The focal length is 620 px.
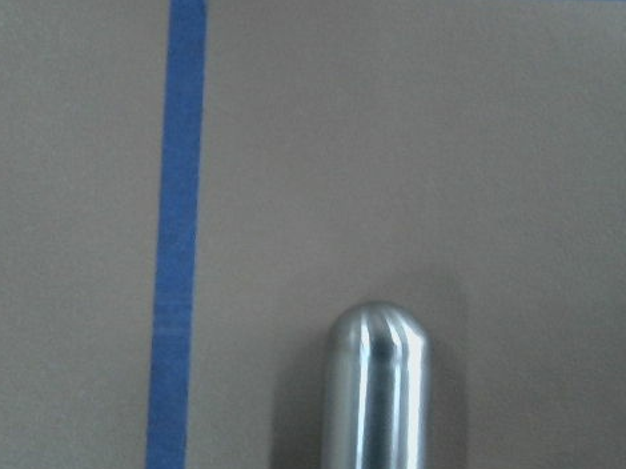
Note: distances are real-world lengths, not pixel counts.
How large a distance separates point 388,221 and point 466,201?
0.067 feet

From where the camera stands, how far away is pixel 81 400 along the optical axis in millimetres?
155

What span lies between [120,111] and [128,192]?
0.070ft

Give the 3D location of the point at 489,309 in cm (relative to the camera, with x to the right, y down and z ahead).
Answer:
(4.4, 1.9, 15.5)

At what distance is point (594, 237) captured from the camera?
15.6 centimetres

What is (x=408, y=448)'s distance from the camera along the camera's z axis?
0.139 meters

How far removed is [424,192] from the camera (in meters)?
0.157

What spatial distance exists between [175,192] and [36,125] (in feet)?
0.132

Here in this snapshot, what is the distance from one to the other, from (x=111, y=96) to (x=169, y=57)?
18 mm

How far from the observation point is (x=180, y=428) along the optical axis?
153 mm

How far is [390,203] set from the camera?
6.20 inches

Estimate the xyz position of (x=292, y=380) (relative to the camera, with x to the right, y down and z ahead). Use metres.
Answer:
(-0.005, 0.037, 0.154)

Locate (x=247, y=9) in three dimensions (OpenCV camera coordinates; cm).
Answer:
(-1.7, -5.8, 16.2)

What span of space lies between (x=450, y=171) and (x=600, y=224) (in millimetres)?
39

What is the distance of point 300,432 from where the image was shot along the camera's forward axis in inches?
6.02

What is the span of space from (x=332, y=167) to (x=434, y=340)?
5.1 cm

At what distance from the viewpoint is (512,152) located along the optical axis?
158 millimetres

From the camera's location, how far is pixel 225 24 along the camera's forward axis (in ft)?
0.532
